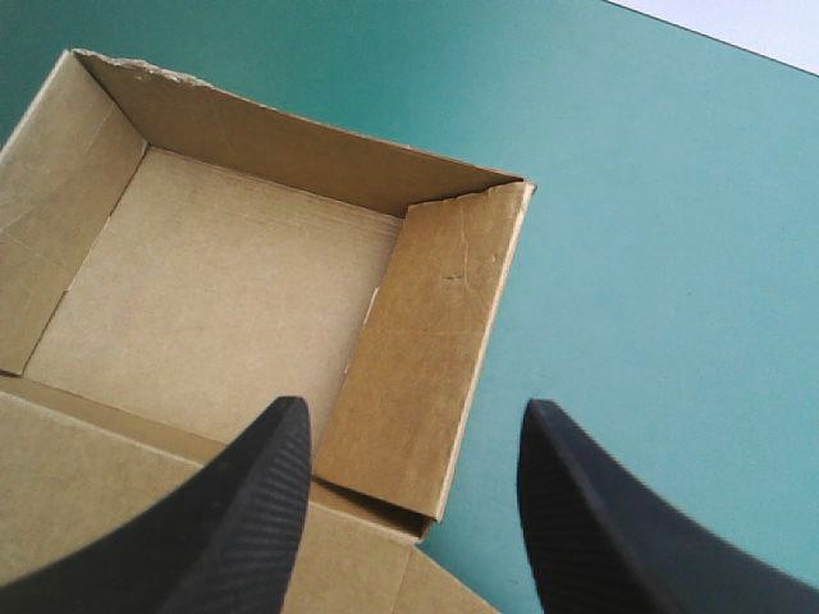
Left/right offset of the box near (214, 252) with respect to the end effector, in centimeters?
left 13.8 cm
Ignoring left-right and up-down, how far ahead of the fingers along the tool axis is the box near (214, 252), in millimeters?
317 mm
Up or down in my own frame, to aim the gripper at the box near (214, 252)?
down
